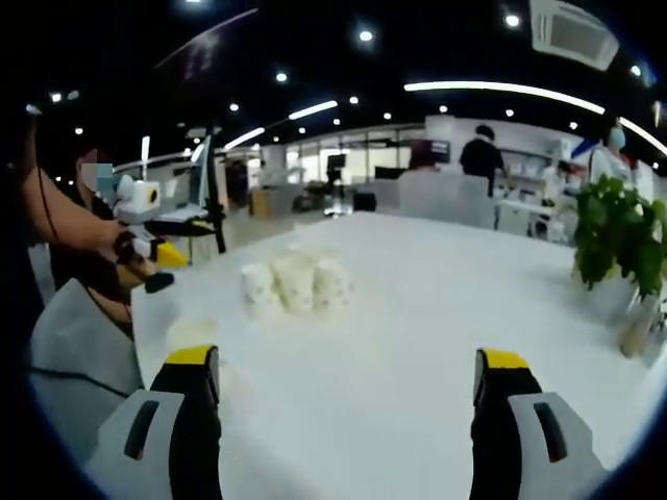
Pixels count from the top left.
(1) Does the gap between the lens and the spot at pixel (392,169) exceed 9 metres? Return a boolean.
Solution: false
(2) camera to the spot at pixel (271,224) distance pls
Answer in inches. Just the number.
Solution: 175.6
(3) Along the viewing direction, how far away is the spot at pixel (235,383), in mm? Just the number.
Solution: 214
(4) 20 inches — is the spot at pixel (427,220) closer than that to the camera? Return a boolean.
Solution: false
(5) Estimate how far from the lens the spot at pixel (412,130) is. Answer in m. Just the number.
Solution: 4.632
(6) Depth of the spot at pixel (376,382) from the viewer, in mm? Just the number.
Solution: 225
